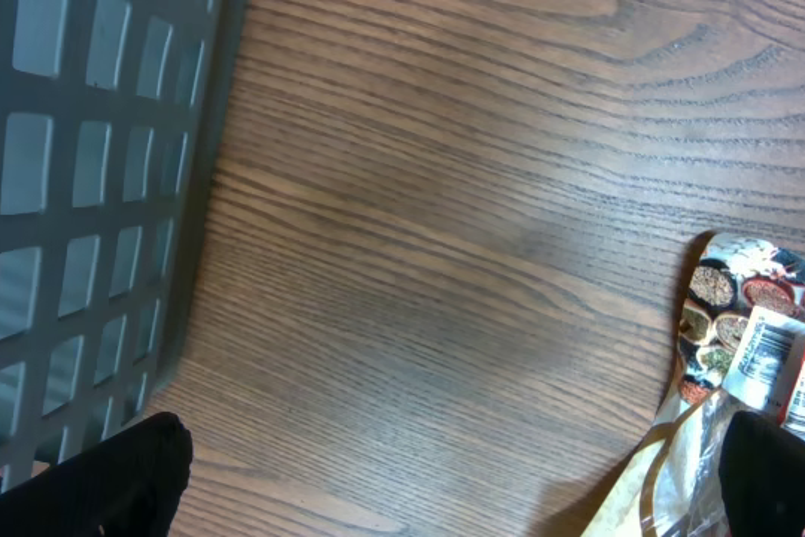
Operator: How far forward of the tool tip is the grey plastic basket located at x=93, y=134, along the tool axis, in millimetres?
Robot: ~80 mm
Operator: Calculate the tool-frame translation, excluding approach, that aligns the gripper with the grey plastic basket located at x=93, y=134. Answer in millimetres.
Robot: 108 mm to the left and 45 mm up
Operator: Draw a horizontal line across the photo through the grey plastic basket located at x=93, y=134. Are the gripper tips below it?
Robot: yes
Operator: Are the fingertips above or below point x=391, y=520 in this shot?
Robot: above
